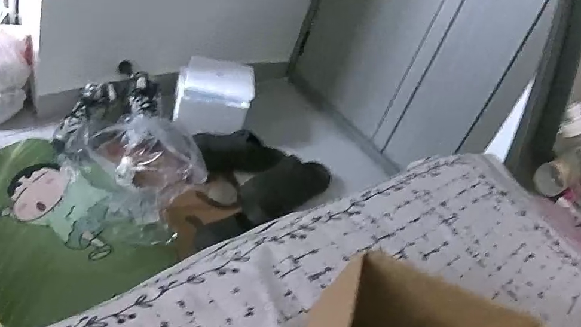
Toward which side of the frame must the cardboard box at (380, 299) be moved to get to the white box at (214, 91)? Say left or right.

left

The white box at (214, 91) is the target. Does the cardboard box at (380, 299) need to go farther from the camera or closer to it to reach it? Answer with one word.

farther

Can you confirm whether the white box at (214, 91) is narrower than 4 inches?

no

in the photo, does the white box at (214, 91) have to go down or up to get to the cardboard box at (380, 299)?

down

